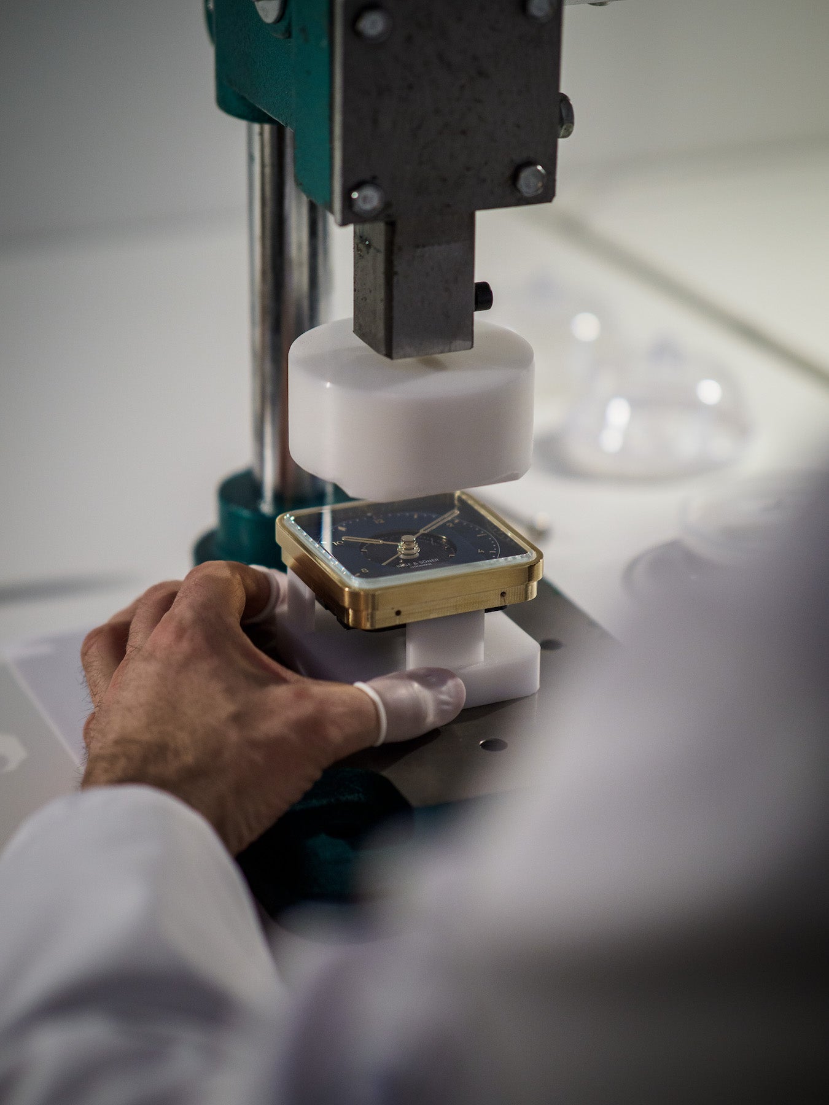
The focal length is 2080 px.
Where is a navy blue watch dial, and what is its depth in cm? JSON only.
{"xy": [408, 536], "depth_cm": 71.8}
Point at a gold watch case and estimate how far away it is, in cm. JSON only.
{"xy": [409, 578], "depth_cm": 68.5}
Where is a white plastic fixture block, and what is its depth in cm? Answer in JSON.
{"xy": [410, 646], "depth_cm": 70.2}
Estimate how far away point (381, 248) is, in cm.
63.6
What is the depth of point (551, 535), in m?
0.95
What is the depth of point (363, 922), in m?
0.63
